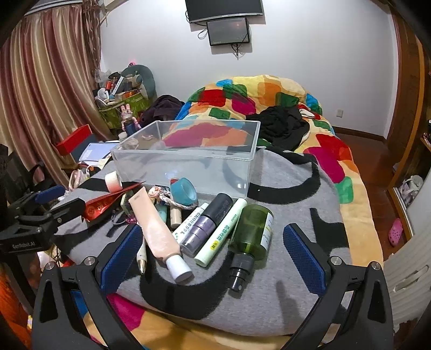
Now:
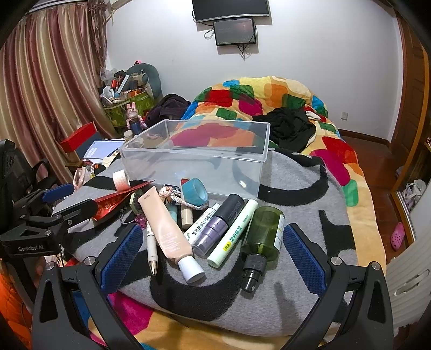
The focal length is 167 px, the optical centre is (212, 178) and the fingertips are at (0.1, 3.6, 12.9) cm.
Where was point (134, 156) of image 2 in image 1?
[125, 157]
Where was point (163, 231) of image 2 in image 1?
[151, 231]
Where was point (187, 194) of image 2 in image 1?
[175, 194]
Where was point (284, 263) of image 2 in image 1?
[273, 262]
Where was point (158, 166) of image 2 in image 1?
[149, 167]
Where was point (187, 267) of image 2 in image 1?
[174, 266]
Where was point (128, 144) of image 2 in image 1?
[121, 146]
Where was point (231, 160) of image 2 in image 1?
[221, 159]
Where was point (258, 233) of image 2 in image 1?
[245, 232]
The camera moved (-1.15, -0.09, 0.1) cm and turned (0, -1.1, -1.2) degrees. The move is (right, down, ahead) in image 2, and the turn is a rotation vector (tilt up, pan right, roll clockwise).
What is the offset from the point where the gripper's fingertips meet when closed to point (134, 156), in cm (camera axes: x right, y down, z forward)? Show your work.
Match in image 1: (125, 157)
Lens distortion: too large to triangulate
Estimated depth ~ 27.1 cm
Right of the camera ~ -13.8 cm
Down from the camera ~ -4.0 cm
Offset = (right, down, depth) - fingertips = (-13.8, -4.0, 27.1) - (0.1, 3.6, 12.9) = (-13.9, -7.6, 14.2) cm
Is that point where the fingertips would close? no
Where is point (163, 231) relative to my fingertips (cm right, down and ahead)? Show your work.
Match in image 1: (151, 231)
Lens distortion: small
Without the rotation = (151, 231) rotated by (0, 1.1, 1.2) degrees = (154, 229)
Parallax in x = 154 - 163 = -9 px, too small to triangulate
Estimated depth ~ 17.9 cm
Right of the camera ~ -5.6 cm
Down from the camera ~ 6.1 cm
Offset = (right, down, depth) - fingertips = (-5.6, 6.1, 17.9) - (0.1, 3.6, 12.9) = (-5.7, 2.5, 5.0) cm
Is that point where the fingertips would close? no
